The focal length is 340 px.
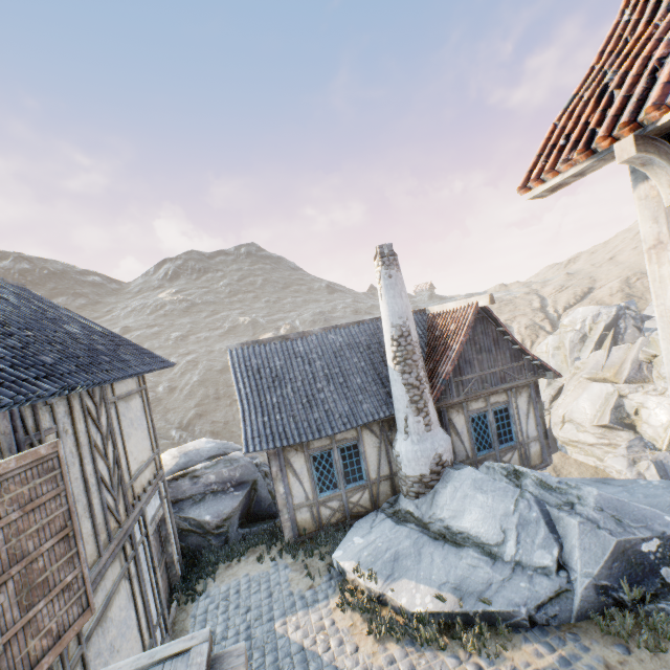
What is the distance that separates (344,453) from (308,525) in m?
2.29

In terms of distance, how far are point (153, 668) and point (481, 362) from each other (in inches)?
398

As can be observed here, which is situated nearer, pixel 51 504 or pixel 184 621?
pixel 51 504

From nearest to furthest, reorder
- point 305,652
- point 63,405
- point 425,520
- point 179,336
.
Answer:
point 63,405, point 305,652, point 425,520, point 179,336

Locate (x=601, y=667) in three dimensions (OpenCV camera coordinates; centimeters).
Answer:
(414, 517, 521)

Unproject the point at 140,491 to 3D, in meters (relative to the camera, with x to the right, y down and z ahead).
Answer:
(-4.33, 3.49, 7.47)

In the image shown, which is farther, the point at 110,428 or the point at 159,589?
the point at 159,589

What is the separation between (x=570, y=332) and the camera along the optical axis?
35.3 metres

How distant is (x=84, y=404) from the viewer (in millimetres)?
5691

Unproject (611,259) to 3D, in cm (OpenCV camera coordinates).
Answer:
(4918, -1348, 5950)

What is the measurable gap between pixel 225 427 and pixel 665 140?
124 ft

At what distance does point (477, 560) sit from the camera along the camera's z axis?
7.19 meters

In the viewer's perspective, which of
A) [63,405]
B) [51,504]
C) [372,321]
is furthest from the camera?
[372,321]

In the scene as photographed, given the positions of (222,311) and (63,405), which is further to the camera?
(222,311)

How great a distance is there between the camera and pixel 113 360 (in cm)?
673

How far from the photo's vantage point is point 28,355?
442 cm

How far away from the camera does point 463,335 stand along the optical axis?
10258 millimetres

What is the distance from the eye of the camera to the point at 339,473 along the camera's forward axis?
1016 cm

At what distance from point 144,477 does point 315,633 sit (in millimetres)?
4999

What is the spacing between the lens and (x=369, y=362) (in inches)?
453

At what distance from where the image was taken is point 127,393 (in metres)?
7.72

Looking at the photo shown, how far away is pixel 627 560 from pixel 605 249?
81.2 metres

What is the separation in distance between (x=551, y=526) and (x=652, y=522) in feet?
5.79
